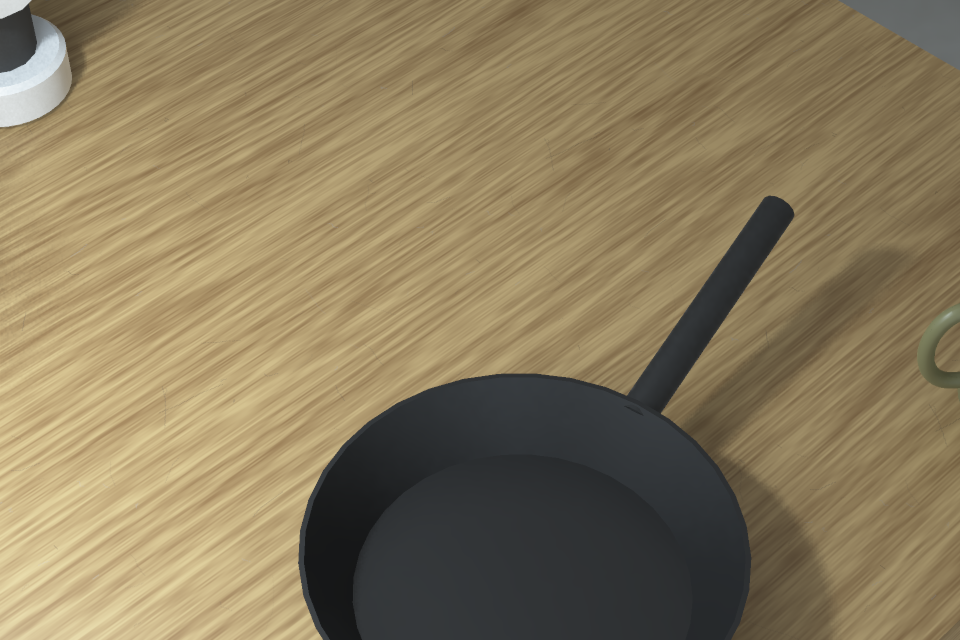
**the depth at point <32, 383>? Tell me briefly.**
Point <32, 383> sits 43.3 inches from the camera.

**How far away from the viewer does point <480, 23> sit? Tell me briefly.**
In camera coordinates, point <480, 23> has a depth of 52.6 inches.

**Quick sanity check: point <671, 436> more than 20 inches out from the camera?**
yep

**Point <416, 486> — depth? Tell me briefly.**
In camera coordinates, point <416, 486> has a depth of 41.2 inches.

**What's the z-distance of point <502, 464> from the camera? Tell me briefly.**
The picture puts point <502, 464> at a depth of 41.6 inches.

**How far does point <491, 466> lie from the point of view of this shot? Tell me briefly.**
Point <491, 466> lies at roughly 41.6 inches from the camera.

**Quick one: depth of point <417, 508>? Tell me briefly.**
From the lens, point <417, 508> is about 40.7 inches away.

